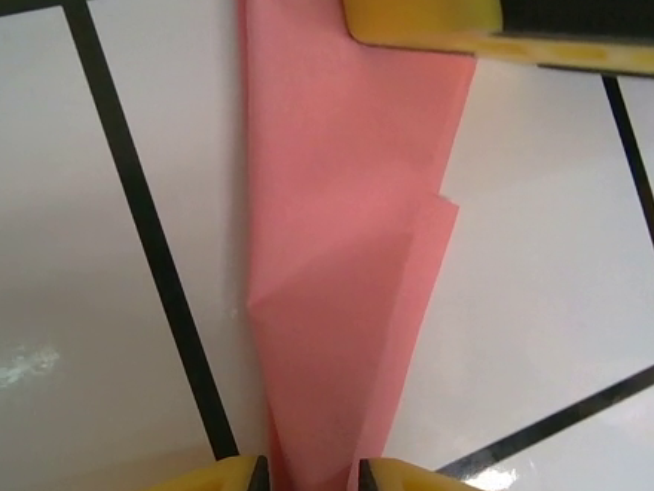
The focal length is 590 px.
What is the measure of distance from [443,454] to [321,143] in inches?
2.41

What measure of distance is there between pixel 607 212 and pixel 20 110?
0.369 feet

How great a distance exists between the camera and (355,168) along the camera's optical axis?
10.5cm

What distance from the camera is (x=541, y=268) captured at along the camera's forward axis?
118 millimetres

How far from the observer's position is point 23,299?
0.09m

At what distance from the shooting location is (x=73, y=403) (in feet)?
0.29

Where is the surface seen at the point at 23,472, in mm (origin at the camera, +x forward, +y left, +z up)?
(87, 47, -35)

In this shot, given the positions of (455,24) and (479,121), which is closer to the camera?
(455,24)

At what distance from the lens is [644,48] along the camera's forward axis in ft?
0.23

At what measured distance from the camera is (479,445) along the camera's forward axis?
0.11 metres

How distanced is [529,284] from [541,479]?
3.8 centimetres

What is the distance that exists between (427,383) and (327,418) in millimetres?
21

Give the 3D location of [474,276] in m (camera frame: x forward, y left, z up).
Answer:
(0.113, -0.028, -0.006)

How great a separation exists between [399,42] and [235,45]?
0.03 m

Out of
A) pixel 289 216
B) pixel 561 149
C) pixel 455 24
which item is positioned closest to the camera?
pixel 455 24

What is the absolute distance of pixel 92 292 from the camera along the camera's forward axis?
0.09 metres

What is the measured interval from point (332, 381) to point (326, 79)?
5.3 centimetres

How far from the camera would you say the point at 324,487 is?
9.6cm

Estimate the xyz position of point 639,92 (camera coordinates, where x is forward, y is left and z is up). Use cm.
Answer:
(12.9, -6.7, 3.3)

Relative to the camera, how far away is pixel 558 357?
0.386 ft

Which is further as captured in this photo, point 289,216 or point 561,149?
point 561,149

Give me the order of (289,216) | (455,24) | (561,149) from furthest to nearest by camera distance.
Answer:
(561,149) > (289,216) > (455,24)

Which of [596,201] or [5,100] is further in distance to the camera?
[596,201]
